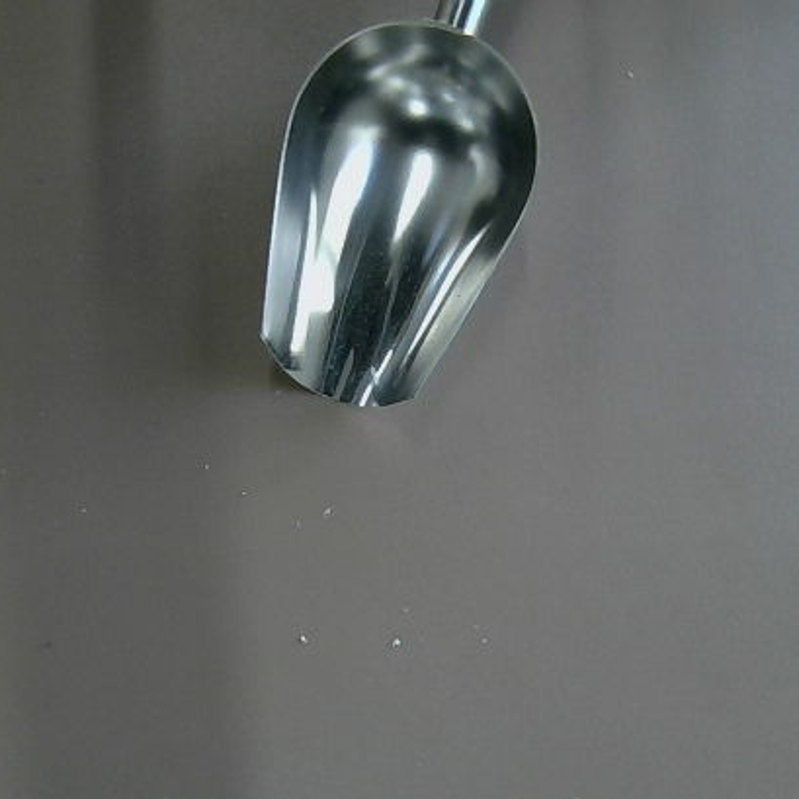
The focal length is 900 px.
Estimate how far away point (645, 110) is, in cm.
38.7
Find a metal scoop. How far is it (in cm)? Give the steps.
Position in the image: (397, 235)
Edge pixels: (278, 183), (520, 216)
Apparent span = sqrt((520 - 278)^2 + (216 - 183)^2) = 244 px
Real span ≈ 9.4 cm
Distance from the camera = focal length * real span / apparent span = 900 * 9.4 / 244 = 34.7 cm
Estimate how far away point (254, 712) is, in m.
0.383
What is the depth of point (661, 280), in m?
0.389
